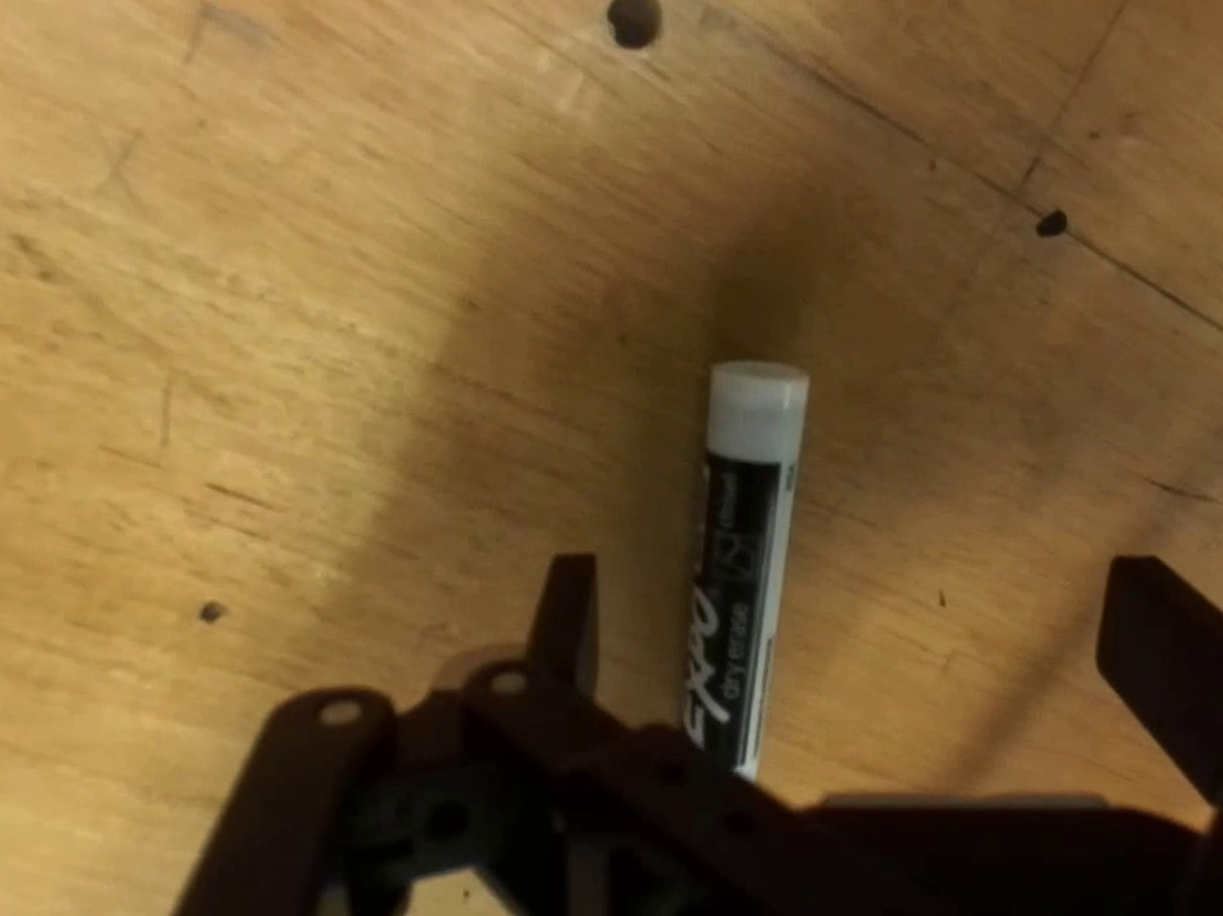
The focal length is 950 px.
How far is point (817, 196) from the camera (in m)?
0.174
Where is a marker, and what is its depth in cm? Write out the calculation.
Location: (759, 389)
Edges: (696, 563), (784, 573)
Apparent size = sqrt((784 - 696)**2 + (573 - 563)**2) = 89 px
Real size ~ 1.6 cm
Depth = focal length * real size / apparent size = 950 * 1.6 / 89 = 17.1 cm
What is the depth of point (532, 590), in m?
0.184
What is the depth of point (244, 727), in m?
0.182
